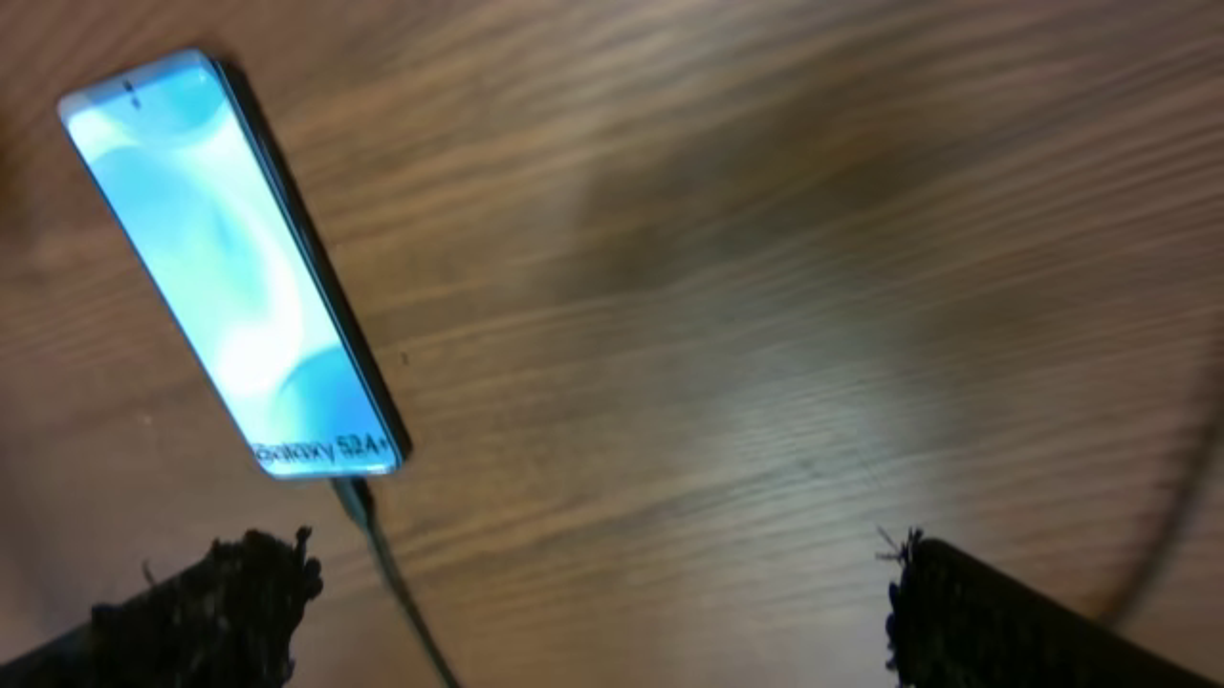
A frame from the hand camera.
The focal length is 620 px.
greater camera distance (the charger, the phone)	The charger.
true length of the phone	17cm.
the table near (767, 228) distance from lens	19cm.
